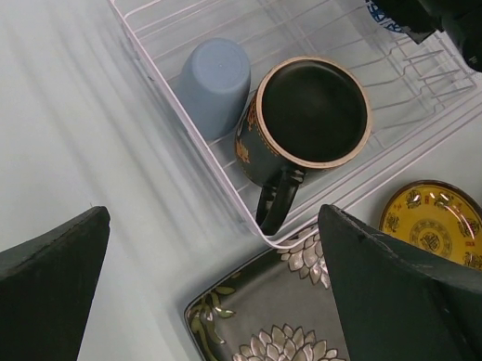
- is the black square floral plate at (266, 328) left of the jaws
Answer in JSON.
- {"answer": false}
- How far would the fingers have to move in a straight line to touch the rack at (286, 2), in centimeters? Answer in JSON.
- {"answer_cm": 42.7}
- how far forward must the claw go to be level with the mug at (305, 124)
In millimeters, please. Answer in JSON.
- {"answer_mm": 144}
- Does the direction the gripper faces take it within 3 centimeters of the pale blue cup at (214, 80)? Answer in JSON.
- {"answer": false}
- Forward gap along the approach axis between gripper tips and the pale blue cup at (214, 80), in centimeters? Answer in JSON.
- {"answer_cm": 17.2}
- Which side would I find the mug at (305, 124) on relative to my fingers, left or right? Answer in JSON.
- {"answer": "right"}
